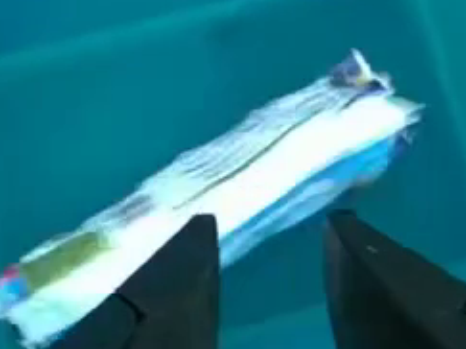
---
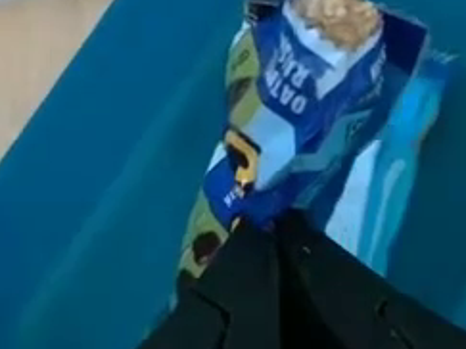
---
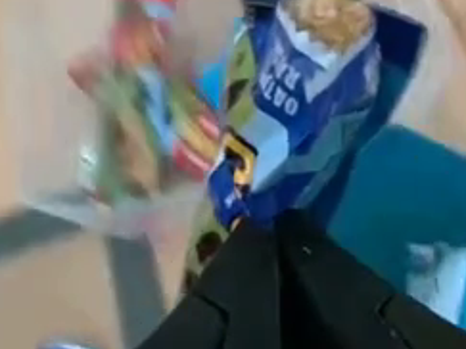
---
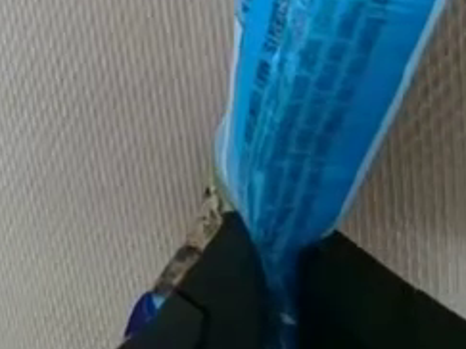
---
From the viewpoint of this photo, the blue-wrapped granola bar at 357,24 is 7 cm away.
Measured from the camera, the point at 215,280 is 8 cm away.
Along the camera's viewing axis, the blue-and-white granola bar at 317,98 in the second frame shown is 10 cm out.
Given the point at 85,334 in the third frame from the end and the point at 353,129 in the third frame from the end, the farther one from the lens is the point at 85,334 in the third frame from the end.
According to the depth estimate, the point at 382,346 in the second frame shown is 6 cm from the camera.
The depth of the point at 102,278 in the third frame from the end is 20 cm.
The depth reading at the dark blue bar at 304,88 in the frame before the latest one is 9 cm.
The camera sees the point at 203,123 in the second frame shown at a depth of 20 cm.
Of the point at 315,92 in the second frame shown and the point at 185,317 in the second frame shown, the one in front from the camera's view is the point at 185,317 in the second frame shown.
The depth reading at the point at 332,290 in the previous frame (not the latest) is 8 cm.
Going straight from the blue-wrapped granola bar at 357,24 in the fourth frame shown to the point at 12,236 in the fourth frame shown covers 11 cm.
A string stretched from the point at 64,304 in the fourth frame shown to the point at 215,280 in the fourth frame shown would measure 9 cm.
